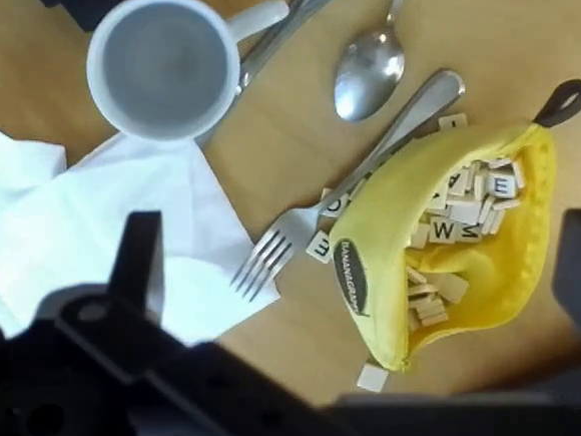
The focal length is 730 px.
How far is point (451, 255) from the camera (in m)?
0.504
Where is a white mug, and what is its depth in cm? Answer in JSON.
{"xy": [161, 49], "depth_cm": 44.2}
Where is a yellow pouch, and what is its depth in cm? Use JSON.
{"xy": [499, 265], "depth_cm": 50.0}
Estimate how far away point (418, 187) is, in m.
0.465
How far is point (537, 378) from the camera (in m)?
0.536
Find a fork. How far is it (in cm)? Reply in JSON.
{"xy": [285, 240], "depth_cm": 51.1}
